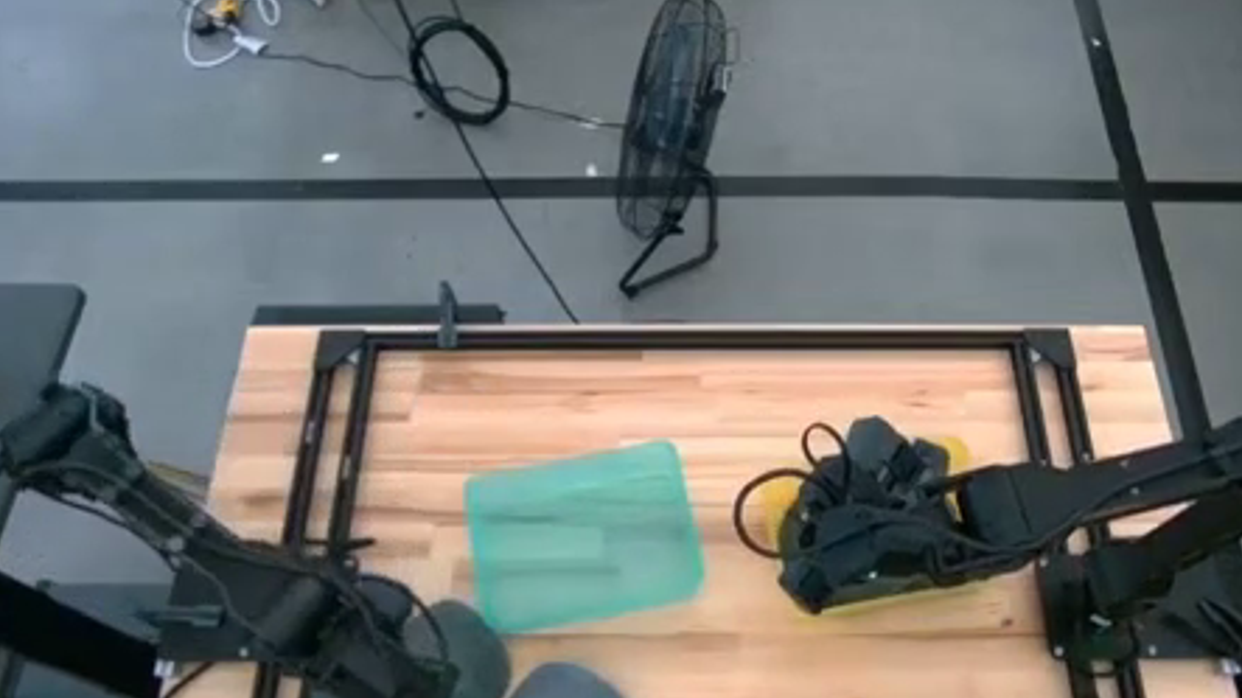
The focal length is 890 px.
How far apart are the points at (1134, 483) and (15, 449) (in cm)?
86.2
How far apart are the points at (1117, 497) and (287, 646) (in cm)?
63.9
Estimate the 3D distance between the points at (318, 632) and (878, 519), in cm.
44.9
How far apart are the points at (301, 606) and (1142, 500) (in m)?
0.64
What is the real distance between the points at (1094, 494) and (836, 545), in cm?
19.4
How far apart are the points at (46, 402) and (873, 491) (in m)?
0.69
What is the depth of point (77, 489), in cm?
67.0
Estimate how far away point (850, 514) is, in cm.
69.2
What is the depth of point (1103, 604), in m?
0.91
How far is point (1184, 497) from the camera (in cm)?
66.0
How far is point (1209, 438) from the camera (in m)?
0.66
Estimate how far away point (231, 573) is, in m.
0.69
